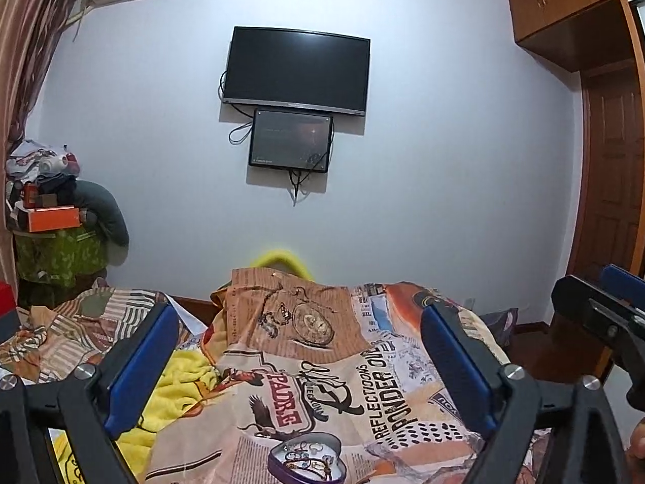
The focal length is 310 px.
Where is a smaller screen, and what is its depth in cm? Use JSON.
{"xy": [291, 142], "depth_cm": 150.6}
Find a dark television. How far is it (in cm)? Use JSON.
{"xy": [296, 71], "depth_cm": 145.4}
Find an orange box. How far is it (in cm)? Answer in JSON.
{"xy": [53, 218], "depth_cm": 112.7}
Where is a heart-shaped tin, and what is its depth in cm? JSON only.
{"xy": [306, 462], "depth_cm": 31.2}
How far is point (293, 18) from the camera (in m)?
1.470
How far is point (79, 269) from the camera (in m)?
1.297
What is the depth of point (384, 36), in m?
1.495
